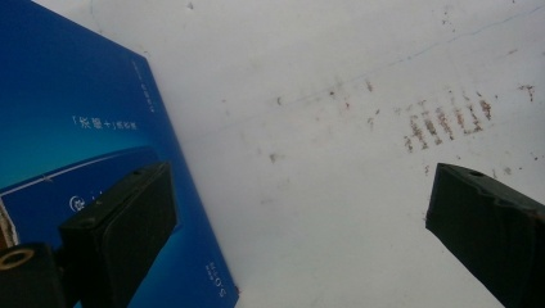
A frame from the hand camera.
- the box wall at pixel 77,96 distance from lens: 0.16 m.
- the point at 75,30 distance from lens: 0.18 m.
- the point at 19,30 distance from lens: 0.14 m.
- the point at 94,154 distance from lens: 0.16 m.
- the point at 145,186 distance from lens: 0.08 m.
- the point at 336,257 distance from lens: 0.26 m.
